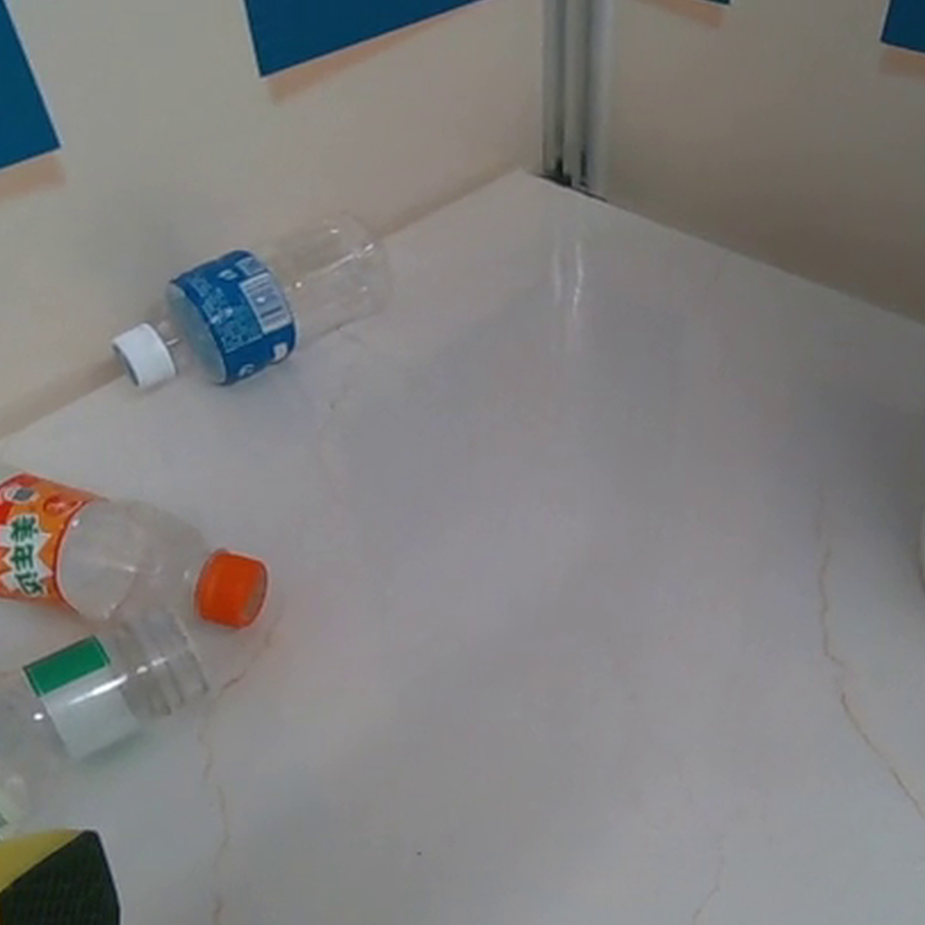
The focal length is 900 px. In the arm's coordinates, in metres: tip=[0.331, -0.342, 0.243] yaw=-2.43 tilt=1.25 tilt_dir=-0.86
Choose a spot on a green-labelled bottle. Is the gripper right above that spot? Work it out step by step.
Green-labelled bottle: pixel (28, 721)
Spot straight below the gripper: below the picture
Offset right in the picture ≈ -0.183 m
Offset up in the picture ≈ 0.137 m
Picture right, in the arm's axes = (cos(yaw), sin(yaw)) = (cos(-2.43), sin(-2.43)) = (-0.757, -0.653)
Picture up, in the arm's axes = (-sin(yaw), cos(yaw)) = (0.653, -0.757)
Move = offset right × picture right + offset up × picture up = -0.183 × (-0.757, -0.653) + 0.137 × (0.653, -0.757) = (0.228, 0.016) m
Goal = tip + move = (0.331, -0.342) + (0.228, 0.016) = (0.559, -0.326) m
Distance to move = √(0.228² + 0.016²) = 0.229 m
Lined up (within 0.02 m)? 0.229 ≥ 0.02, so no
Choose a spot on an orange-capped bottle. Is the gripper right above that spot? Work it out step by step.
Orange-capped bottle: pixel (74, 550)
Spot straight below the gripper: below the picture
Offset right in the picture ≈ -0.191 m
Offset up in the picture ≈ 0.211 m
Picture right, in the arm's axes = (cos(yaw), sin(yaw)) = (cos(-2.43), sin(-2.43)) = (-0.757, -0.653)
Picture up, in the arm's axes = (-sin(yaw), cos(yaw)) = (0.653, -0.757)
Move = offset right × picture right + offset up × picture up = -0.191 × (-0.757, -0.653) + 0.211 × (0.653, -0.757) = (0.282, -0.035) m
Goal = tip + move = (0.331, -0.342) + (0.282, -0.035) = (0.613, -0.377) m
Distance to move = √(0.282² + (-0.035)²) = 0.284 m
Lined up (within 0.02 m)? 0.284 ≥ 0.02, so no
